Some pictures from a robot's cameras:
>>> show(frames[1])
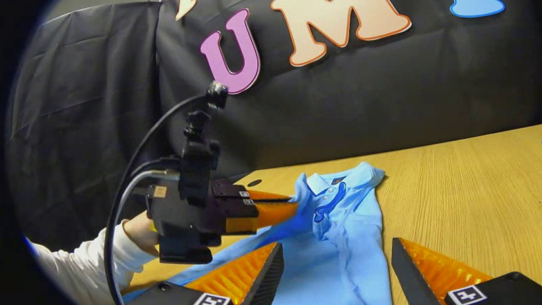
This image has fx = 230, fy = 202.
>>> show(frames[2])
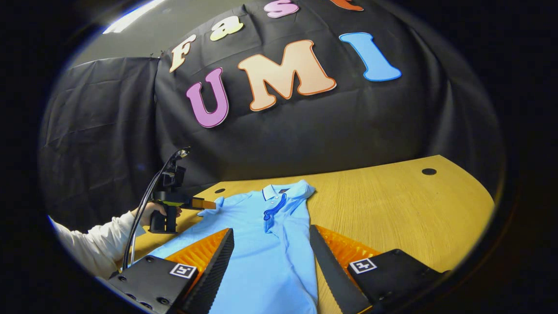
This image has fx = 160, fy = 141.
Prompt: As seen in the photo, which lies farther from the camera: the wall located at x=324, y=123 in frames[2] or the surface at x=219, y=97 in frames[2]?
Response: The surface at x=219, y=97 in frames[2]

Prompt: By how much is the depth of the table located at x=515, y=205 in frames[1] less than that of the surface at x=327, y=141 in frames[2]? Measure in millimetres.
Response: 428 millimeters

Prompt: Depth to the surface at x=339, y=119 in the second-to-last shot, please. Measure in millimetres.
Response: 597 millimeters

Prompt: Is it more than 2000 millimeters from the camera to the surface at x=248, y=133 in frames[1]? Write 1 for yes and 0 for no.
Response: 0

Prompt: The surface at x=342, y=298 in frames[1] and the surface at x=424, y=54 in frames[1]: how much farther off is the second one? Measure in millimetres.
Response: 211 millimeters

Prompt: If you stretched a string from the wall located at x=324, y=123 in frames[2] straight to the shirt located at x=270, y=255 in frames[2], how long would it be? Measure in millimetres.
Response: 508 millimeters

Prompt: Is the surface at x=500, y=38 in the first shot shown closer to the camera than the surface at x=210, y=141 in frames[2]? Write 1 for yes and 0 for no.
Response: 1

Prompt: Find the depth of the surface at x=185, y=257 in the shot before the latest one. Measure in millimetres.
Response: 212 millimeters

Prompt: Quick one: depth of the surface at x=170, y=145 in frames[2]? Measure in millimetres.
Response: 838 millimeters

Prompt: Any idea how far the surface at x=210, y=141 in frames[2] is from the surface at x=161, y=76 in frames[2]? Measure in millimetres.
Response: 774 millimeters

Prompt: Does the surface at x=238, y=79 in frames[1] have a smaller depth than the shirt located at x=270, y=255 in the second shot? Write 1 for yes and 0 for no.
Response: 0

